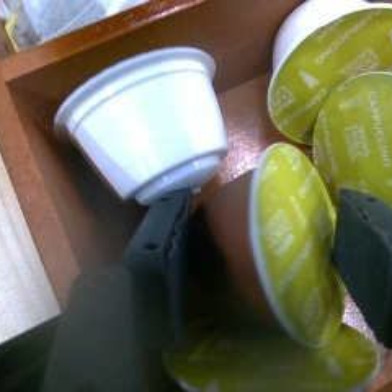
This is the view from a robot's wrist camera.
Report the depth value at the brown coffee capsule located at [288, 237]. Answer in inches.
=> Approximately 3.2 inches.
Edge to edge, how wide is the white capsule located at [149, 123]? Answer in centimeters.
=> Approximately 4.2 centimeters.
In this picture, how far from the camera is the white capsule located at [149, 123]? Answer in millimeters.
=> Approximately 94 millimeters.
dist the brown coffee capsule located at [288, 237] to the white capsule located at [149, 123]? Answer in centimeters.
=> Approximately 4.7 centimeters.
